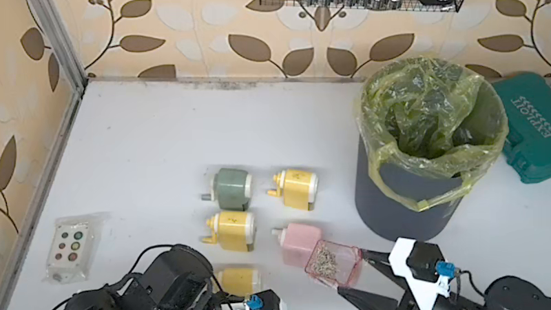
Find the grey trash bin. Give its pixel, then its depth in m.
(386, 219), 0.987 m
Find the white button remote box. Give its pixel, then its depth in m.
(71, 241), 0.929 m
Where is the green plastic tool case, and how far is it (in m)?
(547, 137), 1.054 m
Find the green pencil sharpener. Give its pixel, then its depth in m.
(232, 187), 0.963 m
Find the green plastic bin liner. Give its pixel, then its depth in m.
(446, 117), 0.824 m
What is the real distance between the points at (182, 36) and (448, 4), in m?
0.585
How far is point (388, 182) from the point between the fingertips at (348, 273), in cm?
20.7
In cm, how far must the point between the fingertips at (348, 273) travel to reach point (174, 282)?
21.7
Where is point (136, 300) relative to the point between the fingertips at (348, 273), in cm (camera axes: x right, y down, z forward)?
-24.1, 0.8, -8.0
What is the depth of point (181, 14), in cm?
111.5
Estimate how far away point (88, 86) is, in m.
1.238
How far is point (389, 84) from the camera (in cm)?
86.4
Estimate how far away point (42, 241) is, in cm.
96.2
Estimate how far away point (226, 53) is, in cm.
119.7
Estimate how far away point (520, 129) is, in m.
1.075
